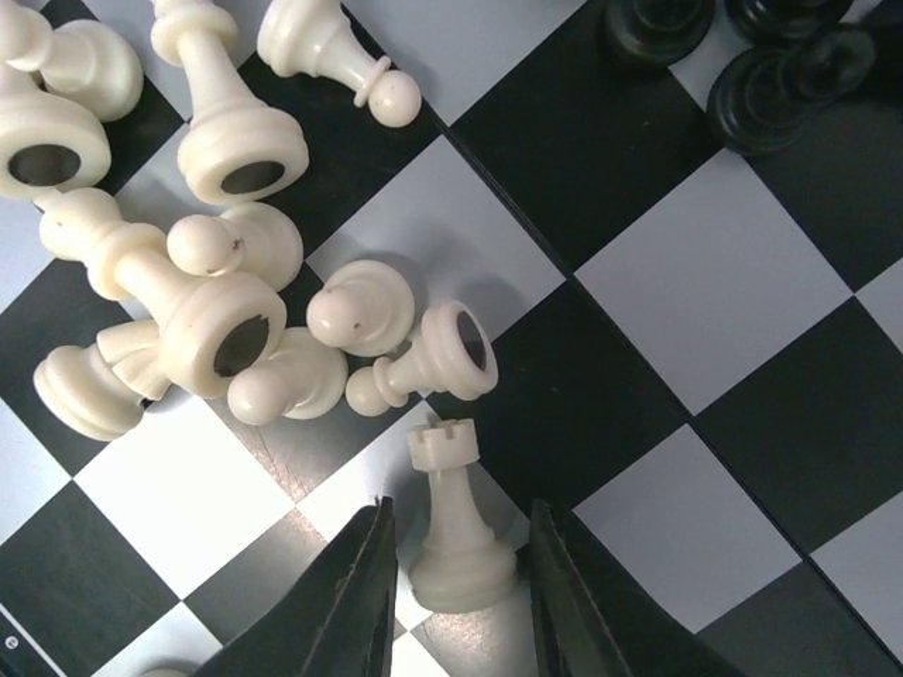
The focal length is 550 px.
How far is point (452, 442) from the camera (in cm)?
8.7
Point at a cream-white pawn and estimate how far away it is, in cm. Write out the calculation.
Location: (449, 358)
Edge pixels: (346, 388), (488, 341)
Span in the image = √((488 - 346)² + (388 - 341)²) = 150 px
Actual span ≈ 2.4 cm
Depth = focal length × actual span / span in the image = 550 × 2.4 / 150 = 8.8 cm
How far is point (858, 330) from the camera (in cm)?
8.8
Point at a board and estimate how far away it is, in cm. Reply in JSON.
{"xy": [685, 302], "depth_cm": 9.0}
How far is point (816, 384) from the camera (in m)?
0.09
